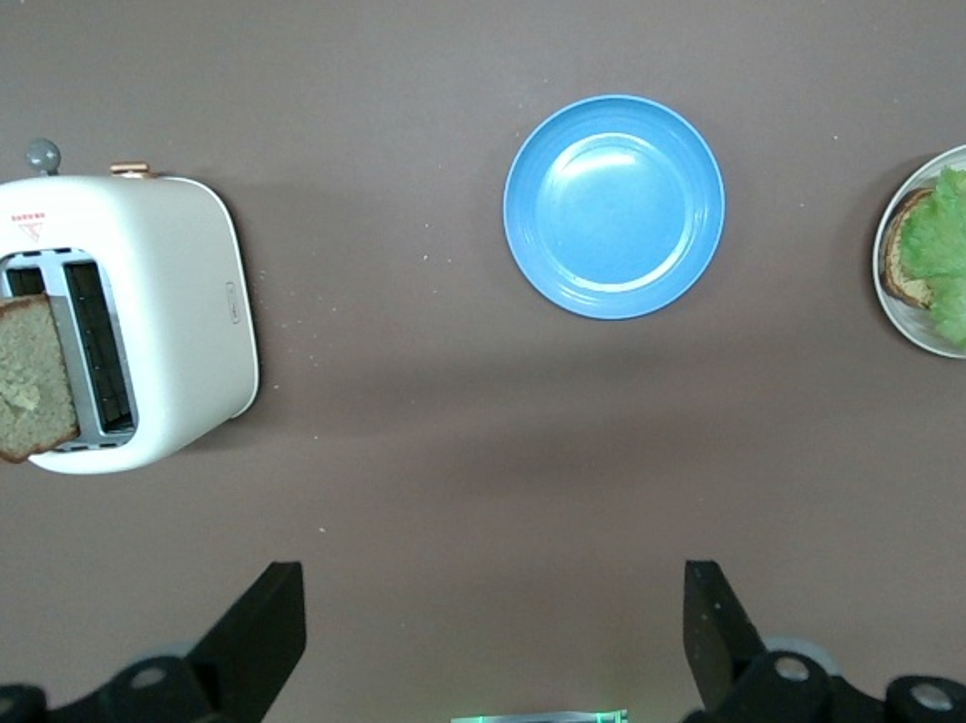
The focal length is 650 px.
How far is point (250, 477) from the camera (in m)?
0.66
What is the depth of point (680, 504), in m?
0.65
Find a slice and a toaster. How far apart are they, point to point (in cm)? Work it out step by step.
Slice: at (39, 422), depth: about 44.7 cm
Toaster: at (130, 250), depth: about 45.7 cm
Difference in the image plane: about 13.5 cm
Depth difference = 45.7 - 44.7 = 1.0 cm
Straight-line distance = sqrt(difference in the image plane^2 + depth difference^2) = sqrt(13.5^2 + 1.0^2) = 13.5 cm
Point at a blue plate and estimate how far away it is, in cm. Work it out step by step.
Location: (616, 186)
Edge pixels: (614, 97), (614, 318)
Size in pixels = 318 - 97 = 221 px
Actual size: about 19.7 cm
Depth = focal length * actual size / size in pixels = 650 * 19.7 / 221 = 57.9 cm
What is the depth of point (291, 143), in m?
0.59
